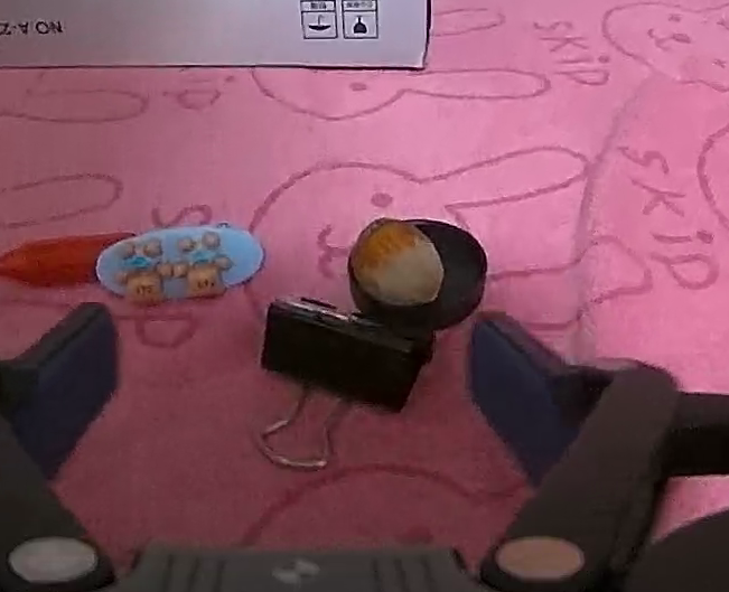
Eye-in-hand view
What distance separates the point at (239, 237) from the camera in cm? Somewhere near 20.0 centimeters.
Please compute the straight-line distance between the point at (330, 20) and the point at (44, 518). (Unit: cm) About 23.6 centimeters apart.
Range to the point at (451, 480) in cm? That's 16.4 centimeters.
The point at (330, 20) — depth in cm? Depth: 27.2 centimeters.
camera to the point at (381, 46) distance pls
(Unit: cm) It's about 27.7 centimeters away.
